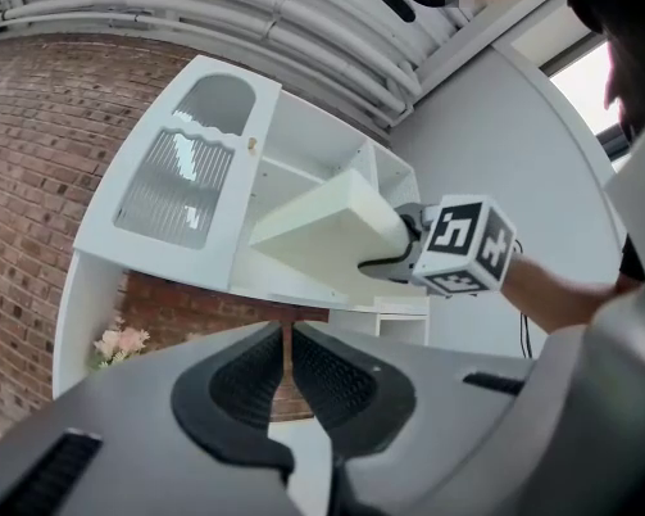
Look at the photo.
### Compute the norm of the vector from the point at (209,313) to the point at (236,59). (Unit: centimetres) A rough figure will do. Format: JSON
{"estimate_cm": 148}

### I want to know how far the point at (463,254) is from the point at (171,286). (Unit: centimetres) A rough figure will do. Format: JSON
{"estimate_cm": 70}

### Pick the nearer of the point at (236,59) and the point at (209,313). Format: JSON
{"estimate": "point at (209,313)"}

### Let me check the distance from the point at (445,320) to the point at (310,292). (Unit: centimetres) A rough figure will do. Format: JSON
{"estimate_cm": 73}

